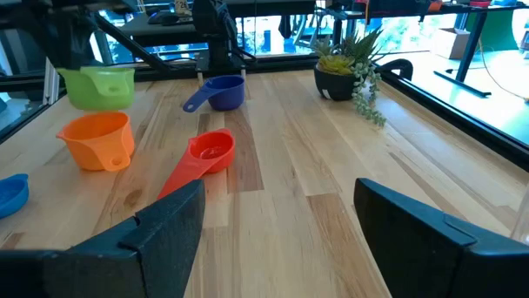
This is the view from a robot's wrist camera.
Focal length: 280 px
Can you tell me the distance from the gripper's fingers to the small blue measuring cup near 222,90 (centimetres)?
41.0
